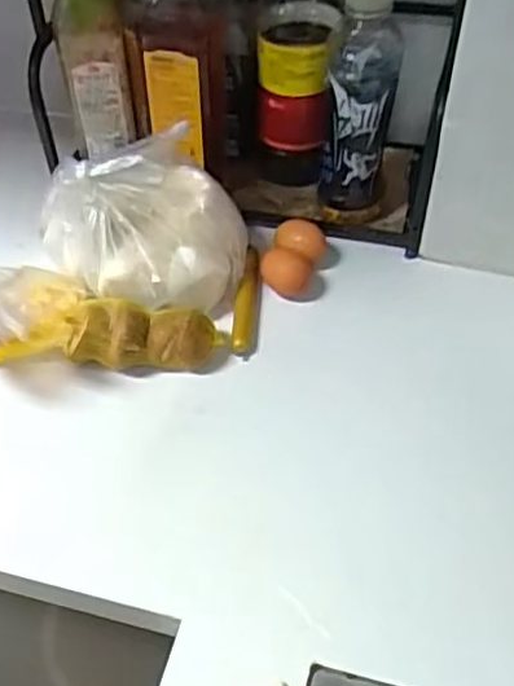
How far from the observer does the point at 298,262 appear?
0.771 meters

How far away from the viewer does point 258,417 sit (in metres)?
0.682

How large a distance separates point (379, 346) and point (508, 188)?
0.178m

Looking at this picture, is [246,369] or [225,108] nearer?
[246,369]

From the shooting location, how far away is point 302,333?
736 mm

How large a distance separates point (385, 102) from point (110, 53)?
0.894 ft

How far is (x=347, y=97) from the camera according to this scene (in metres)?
0.732

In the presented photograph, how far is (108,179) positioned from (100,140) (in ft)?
0.514

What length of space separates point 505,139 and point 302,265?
205 millimetres

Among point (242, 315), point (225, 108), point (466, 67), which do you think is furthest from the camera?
point (225, 108)

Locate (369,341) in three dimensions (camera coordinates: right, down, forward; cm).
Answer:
(10.5, 0.2, 73.2)

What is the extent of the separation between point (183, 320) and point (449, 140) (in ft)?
0.919

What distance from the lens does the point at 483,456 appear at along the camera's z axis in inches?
26.37

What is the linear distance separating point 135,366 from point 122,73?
313 mm

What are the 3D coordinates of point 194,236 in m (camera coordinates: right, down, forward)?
(-0.058, -0.094, 0.712)

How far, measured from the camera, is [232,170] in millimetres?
908

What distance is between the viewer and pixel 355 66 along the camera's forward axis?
2.382 ft

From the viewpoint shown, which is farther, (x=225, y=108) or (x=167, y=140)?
(x=225, y=108)

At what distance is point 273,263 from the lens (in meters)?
0.761

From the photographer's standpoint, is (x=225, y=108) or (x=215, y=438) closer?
(x=215, y=438)

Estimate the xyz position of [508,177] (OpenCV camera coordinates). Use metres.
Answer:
(0.222, -0.142, 0.725)

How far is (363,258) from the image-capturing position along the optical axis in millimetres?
795

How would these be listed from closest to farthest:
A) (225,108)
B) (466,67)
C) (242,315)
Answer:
(466,67) → (242,315) → (225,108)
